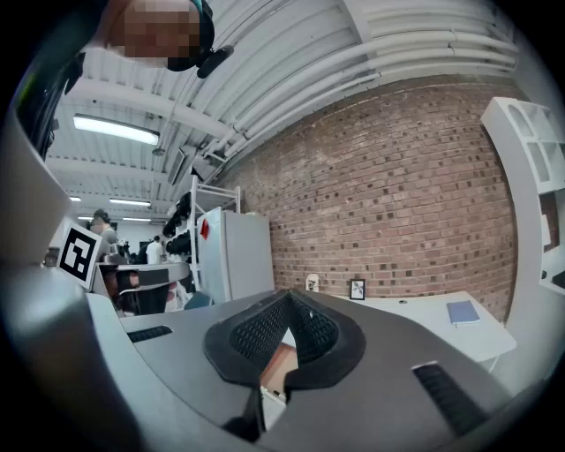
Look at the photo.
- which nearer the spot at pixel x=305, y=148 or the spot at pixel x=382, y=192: The spot at pixel x=382, y=192.
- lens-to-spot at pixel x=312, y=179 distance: 1139 mm.
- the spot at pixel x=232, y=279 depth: 906 mm.
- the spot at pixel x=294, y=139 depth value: 1280 mm.
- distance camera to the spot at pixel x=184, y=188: 2648 mm.
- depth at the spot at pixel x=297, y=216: 1216 mm.
